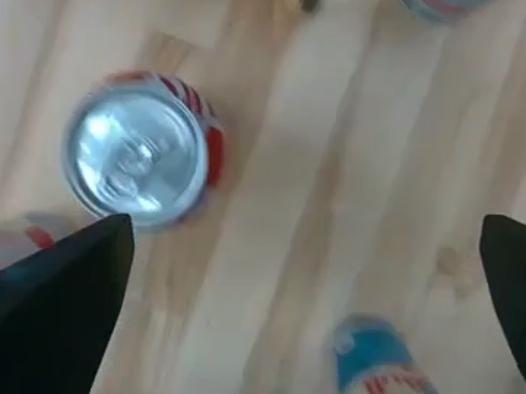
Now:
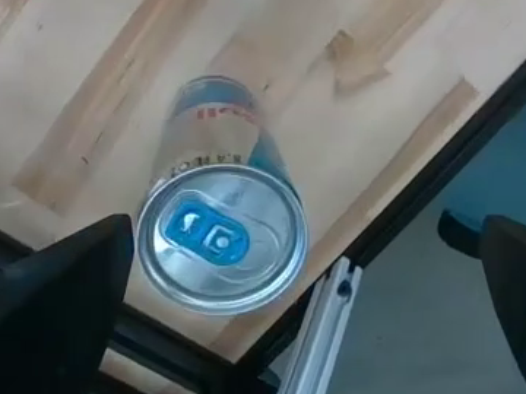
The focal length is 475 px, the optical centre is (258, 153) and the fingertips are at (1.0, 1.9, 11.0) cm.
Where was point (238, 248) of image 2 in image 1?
out of view
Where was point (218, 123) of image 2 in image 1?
out of view
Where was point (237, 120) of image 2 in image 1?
[402, 389]
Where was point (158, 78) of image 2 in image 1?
[308, 329]
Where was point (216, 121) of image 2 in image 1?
out of view
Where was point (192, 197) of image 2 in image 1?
out of view
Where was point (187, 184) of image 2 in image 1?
out of view
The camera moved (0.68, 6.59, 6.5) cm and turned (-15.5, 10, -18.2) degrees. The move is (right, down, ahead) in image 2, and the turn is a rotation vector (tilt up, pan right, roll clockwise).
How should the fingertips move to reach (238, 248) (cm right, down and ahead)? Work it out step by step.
Match in image 1: out of view, so can't triangulate
Estimated depth ~ 13.3 cm
Right of the camera = (x - centre x) * depth / focal length = (238 - 258) * 13.3 / 475 = -0.6 cm
Down from the camera = (y - centre y) * depth / focal length = (248 - 153) * 13.3 / 475 = 2.7 cm
Offset = (right, down, depth) - fingertips = (-0.6, 2.7, 13.3) - (1.0, 1.9, 11.0) = (-1.6, 0.8, 2.3) cm
Between the fingers? no
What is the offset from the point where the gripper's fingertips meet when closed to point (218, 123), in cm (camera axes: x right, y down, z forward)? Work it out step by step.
Match in image 1: out of view, so can't triangulate
Estimated depth ~ 16.2 cm
Right of the camera = (x - centre x) * depth / focal length = (218 - 258) * 16.2 / 475 = -1.4 cm
Down from the camera = (y - centre y) * depth / focal length = (123 - 153) * 16.2 / 475 = -1.0 cm
Offset = (right, down, depth) - fingertips = (-1.4, -1.0, 16.2) - (1.0, 1.9, 11.0) = (-2.4, -2.9, 5.2) cm
Between the fingers? no
